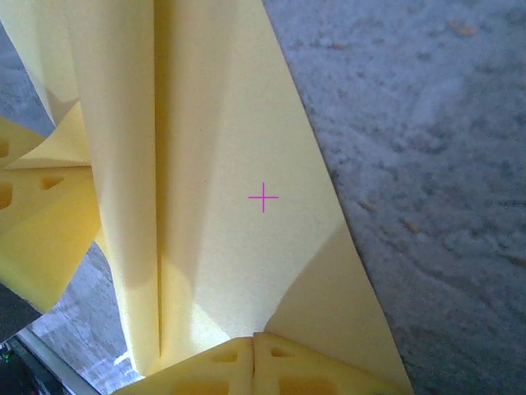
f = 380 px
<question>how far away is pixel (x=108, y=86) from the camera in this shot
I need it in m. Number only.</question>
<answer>0.07</answer>
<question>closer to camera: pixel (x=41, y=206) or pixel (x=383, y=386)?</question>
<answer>pixel (x=383, y=386)</answer>
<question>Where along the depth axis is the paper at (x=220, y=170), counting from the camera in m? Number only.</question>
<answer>0.08</answer>
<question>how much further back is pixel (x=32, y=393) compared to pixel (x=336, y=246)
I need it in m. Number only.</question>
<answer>0.31</answer>
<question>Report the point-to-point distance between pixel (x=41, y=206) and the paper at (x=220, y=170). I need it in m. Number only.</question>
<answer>0.05</answer>
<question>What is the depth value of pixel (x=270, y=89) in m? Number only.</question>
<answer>0.06</answer>
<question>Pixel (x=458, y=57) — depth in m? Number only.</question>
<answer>0.05</answer>
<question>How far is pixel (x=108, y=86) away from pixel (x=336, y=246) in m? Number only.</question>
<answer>0.05</answer>
